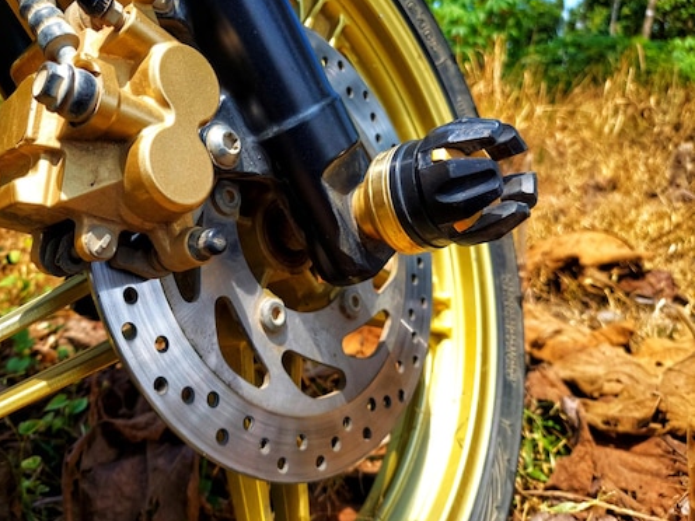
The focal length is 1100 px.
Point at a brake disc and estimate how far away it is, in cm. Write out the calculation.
Pixel: (280, 341)
Opposite edges: (175, 429), (394, 139)
Size in the image = √((394 − 175)² + (429 − 139)²) = 363 px
Physical size ≈ 19.9 cm
Distance = focal length × physical size / size in the image = 1100 × 19.9 / 363 = 60.3 cm
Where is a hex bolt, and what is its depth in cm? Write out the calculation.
Pixel: (67, 91)
Opposite edges: (35, 74), (97, 105)
Size in the image = √((97 − 35)² + (105 − 74)²) = 69 px
Physical size ≈ 3.1 cm
Distance = focal length × physical size / size in the image = 1100 × 3.1 / 69 = 49.4 cm
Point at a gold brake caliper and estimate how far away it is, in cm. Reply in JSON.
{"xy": [109, 130], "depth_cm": 51.2}
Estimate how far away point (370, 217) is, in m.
0.598
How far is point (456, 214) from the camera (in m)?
0.565
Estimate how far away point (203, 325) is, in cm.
57.3
